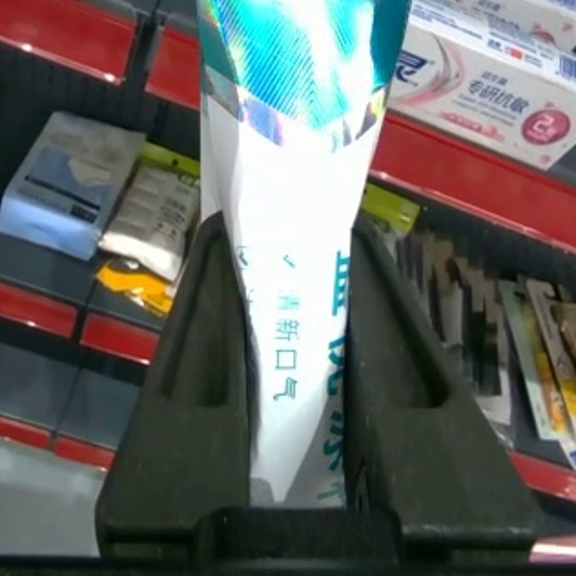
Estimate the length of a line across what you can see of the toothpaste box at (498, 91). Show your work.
Physical span: about 6.7 cm
Endpoints: (479, 142), (521, 35)
Apparent span = sqrt((521 - 479)^2 + (142 - 35)^2) = 115 px
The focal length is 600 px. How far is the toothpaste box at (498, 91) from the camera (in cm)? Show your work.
Depth = focal length * physical span / apparent span = 600 * 6.7 / 115 = 35.0 cm
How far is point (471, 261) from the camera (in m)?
0.87
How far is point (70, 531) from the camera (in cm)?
108.4
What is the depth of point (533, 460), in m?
0.77
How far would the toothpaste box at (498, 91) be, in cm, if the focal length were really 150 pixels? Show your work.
Depth = focal length * physical span / apparent span = 150 * 6.7 / 115 = 8.7 cm
